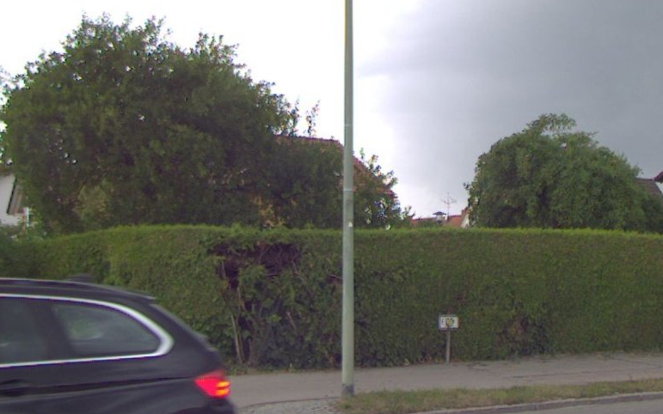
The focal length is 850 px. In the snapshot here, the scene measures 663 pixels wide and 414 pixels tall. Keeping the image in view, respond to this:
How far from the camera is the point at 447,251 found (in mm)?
13035

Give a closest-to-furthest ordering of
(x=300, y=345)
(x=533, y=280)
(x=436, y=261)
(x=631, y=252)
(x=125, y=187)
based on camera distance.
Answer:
(x=300, y=345), (x=436, y=261), (x=533, y=280), (x=631, y=252), (x=125, y=187)

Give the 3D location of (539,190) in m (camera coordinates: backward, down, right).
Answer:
(-24.49, -0.45, 6.02)

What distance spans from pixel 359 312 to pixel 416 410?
3.19 m

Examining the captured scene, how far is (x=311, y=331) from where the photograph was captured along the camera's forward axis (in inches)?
474

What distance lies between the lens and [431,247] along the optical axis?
1289cm

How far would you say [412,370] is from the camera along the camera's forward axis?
1136cm

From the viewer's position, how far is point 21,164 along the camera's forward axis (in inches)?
631

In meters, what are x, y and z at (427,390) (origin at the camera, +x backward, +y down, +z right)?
(-9.61, 2.03, 1.11)

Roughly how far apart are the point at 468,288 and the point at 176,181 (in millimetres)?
6280

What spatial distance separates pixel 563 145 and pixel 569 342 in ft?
29.9

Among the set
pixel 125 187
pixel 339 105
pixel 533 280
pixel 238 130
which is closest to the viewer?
pixel 339 105

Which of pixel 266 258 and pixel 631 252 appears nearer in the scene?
pixel 266 258

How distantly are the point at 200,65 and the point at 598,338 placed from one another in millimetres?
9337

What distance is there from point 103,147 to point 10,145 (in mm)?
1685

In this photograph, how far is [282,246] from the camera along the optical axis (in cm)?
1222

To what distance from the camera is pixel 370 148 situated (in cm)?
1884

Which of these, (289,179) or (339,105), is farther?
(289,179)

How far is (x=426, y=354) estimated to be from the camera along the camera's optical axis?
13.1 meters

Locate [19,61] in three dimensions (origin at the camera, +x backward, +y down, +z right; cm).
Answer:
(-1834, -297, -666)

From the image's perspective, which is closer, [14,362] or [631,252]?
[14,362]

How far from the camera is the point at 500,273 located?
530 inches

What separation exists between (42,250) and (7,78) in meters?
3.84
